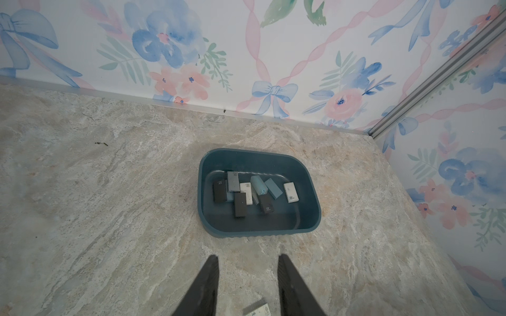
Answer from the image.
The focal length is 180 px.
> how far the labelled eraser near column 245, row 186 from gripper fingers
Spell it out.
twenty-nine centimetres
